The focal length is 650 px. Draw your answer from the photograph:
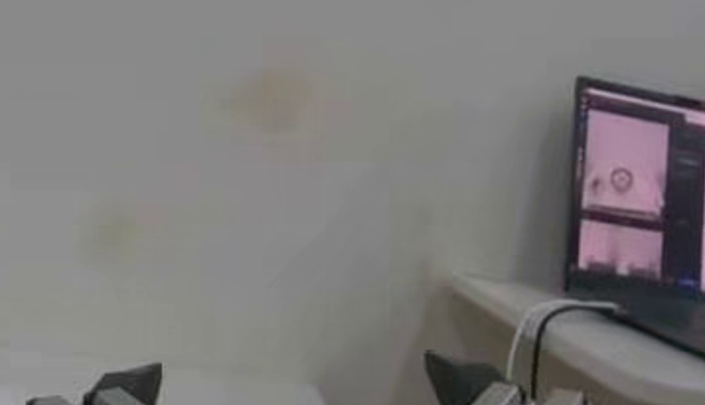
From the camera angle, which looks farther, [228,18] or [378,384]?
[378,384]

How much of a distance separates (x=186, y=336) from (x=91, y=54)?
13.26 inches

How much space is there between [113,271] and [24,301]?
0.103 meters

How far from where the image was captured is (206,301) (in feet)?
2.443

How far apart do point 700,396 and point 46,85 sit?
0.658 metres

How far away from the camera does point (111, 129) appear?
2.288ft

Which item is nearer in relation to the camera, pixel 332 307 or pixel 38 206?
pixel 38 206

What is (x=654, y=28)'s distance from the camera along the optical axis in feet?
2.899

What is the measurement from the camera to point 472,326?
0.825 meters

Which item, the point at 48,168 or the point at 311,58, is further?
the point at 311,58

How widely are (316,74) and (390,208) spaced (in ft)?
0.599

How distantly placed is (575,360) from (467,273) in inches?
12.25

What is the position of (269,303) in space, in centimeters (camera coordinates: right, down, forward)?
(-10.0, 12.0, 76.7)

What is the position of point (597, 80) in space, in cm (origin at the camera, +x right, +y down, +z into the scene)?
(28.9, -14.6, 82.7)

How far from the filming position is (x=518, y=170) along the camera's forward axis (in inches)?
33.33

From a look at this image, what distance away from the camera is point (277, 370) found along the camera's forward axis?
776 millimetres

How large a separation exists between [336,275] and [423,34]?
0.304 metres

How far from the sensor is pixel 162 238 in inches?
28.49

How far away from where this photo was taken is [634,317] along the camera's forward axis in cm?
65.9

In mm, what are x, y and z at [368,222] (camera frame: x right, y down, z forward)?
(16, 24, 794)

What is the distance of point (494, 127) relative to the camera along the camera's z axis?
83.2 cm
